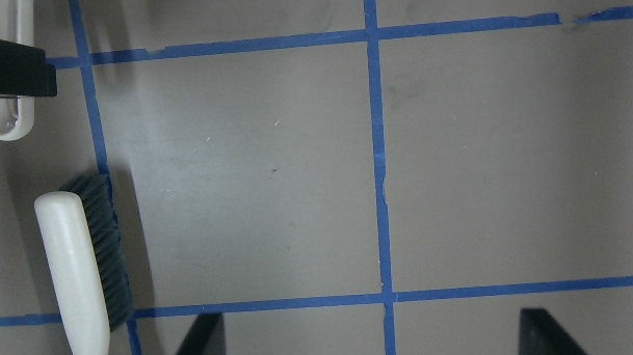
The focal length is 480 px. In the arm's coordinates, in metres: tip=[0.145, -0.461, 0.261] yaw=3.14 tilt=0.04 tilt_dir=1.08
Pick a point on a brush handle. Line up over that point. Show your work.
Brush handle: pixel (60, 215)
Spot straight below the gripper: (356, 171)
Gap right in the image ≈ -0.233 m
Gap up in the image ≈ -0.018 m
Image right, in the arm's axes = (cos(yaw), sin(yaw)) = (cos(3.14), sin(3.14)) = (-1.000, 0.002)
Image up, in the arm's axes = (-sin(yaw), cos(yaw)) = (-0.002, -1.000)
Move = gap right × image right + gap up × image up = -0.233 × (-1.000, 0.002) + (-0.018) × (-0.002, -1.000) = (0.233, 0.018) m
Goal = tip + move = (0.145, -0.461) + (0.233, 0.018) = (0.378, -0.443) m
Length of the move = √(0.233² + 0.018²) = 0.234 m
Already lined up (within 0.02 m)? 0.234 ≥ 0.02, so no
